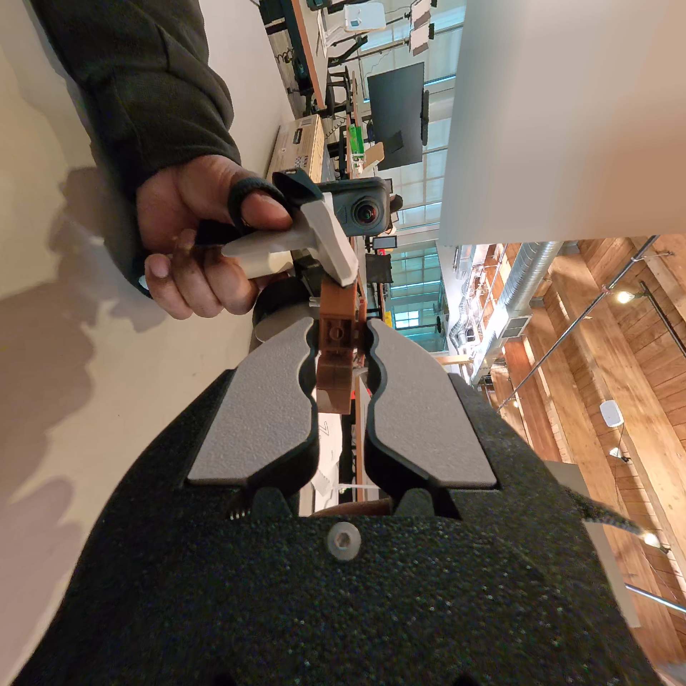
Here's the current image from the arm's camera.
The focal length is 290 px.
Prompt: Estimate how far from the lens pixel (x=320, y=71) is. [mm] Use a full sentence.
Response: The range from the camera to pixel (x=320, y=71) is 1541 millimetres.

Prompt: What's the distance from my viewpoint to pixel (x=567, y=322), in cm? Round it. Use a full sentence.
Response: Pixel (x=567, y=322) has a depth from the camera of 410 centimetres.

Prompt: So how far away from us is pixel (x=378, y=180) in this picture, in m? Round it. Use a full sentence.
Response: The distance between the lens and pixel (x=378, y=180) is 0.24 metres.

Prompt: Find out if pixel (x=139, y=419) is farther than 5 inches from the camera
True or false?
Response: True.

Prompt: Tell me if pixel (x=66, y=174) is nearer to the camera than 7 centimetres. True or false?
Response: False.

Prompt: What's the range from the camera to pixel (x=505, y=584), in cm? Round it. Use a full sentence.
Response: The distance from the camera to pixel (x=505, y=584) is 5 centimetres.

